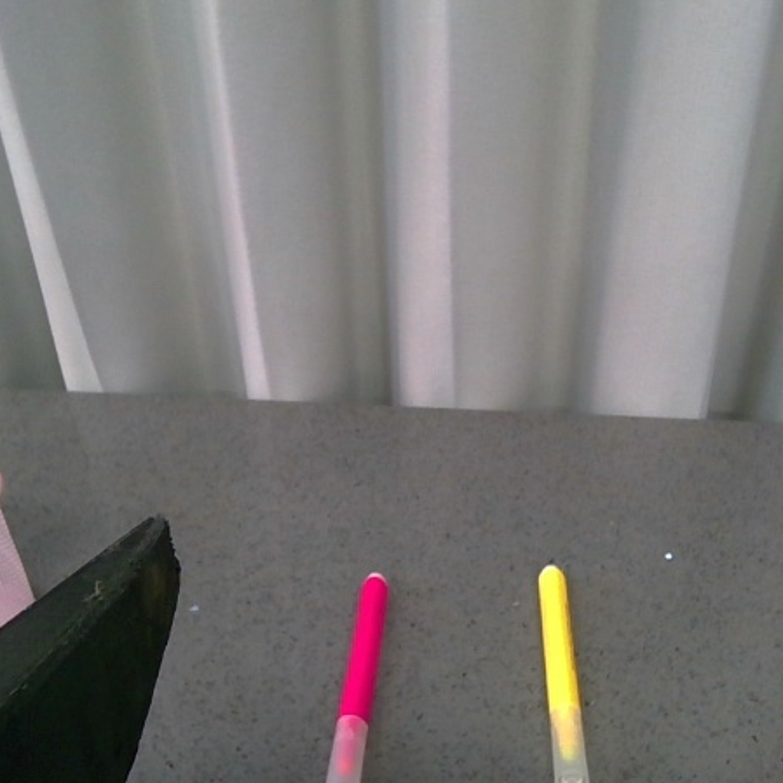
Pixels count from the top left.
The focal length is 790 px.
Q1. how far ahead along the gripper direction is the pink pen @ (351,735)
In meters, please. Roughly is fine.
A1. Approximately 0.13 m.

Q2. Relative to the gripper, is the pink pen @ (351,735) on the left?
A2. Yes

